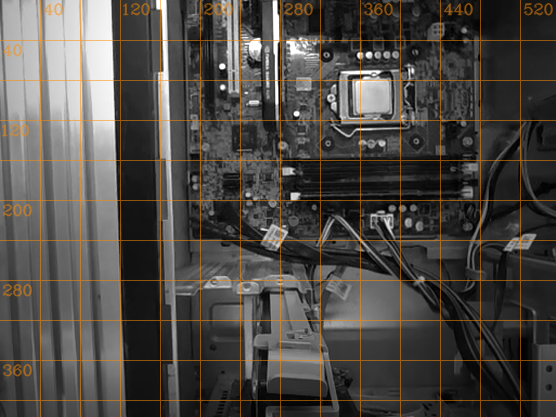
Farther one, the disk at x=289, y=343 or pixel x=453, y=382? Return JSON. {"answer": "pixel x=453, y=382"}
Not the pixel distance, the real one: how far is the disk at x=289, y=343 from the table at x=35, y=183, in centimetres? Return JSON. {"answer_cm": 34.5}
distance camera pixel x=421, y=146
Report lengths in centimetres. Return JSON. {"answer_cm": 37.2}
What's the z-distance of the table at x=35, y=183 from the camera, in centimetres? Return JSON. {"answer_cm": 38.7}
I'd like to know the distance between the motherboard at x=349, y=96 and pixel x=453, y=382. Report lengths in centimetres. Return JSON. {"answer_cm": 27.3}
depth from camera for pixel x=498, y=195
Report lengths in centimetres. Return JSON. {"answer_cm": 37.9}
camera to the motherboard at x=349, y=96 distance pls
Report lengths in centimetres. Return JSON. {"answer_cm": 36.9}
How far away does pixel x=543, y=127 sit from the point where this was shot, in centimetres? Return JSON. {"answer_cm": 38.1}
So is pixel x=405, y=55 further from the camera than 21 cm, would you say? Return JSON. {"answer": true}
